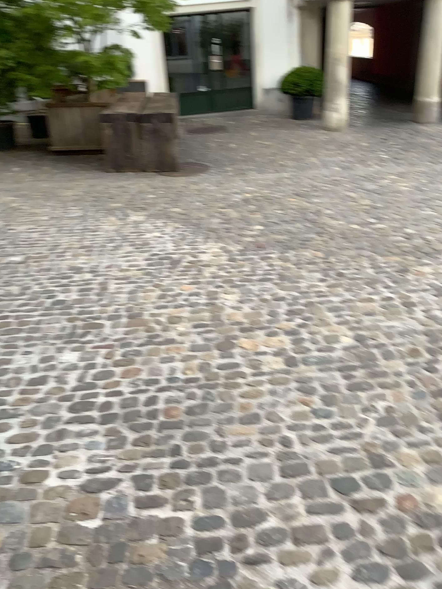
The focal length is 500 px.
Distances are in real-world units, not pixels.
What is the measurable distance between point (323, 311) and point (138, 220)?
2.36 metres

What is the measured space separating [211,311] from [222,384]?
2.43 ft

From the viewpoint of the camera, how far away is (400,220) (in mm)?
4495

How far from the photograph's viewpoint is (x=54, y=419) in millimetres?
2236

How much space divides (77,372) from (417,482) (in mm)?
1642

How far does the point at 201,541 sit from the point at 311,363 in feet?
3.73

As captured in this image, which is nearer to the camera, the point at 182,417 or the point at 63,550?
the point at 63,550

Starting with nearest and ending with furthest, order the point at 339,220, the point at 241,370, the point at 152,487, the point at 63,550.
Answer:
the point at 63,550 < the point at 152,487 < the point at 241,370 < the point at 339,220

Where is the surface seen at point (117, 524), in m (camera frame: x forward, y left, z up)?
(1.74, 0.36, -0.80)

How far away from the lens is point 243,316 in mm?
3021

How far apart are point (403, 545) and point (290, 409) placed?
74 centimetres

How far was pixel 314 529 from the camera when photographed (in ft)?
5.52

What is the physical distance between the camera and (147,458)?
201cm

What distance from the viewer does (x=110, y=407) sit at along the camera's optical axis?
7.53 feet

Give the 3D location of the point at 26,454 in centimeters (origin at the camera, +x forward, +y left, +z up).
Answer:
(205, 80, -66)

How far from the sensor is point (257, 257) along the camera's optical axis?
3.81 meters

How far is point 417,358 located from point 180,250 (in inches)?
81.4

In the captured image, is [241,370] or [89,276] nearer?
[241,370]

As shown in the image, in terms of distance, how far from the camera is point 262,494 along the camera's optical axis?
71.8 inches

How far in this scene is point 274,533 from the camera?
5.49 ft

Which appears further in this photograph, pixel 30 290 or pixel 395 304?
pixel 30 290

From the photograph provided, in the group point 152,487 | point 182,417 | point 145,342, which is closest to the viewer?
point 152,487

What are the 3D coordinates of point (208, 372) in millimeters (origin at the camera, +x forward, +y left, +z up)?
(2521, 62, -393)
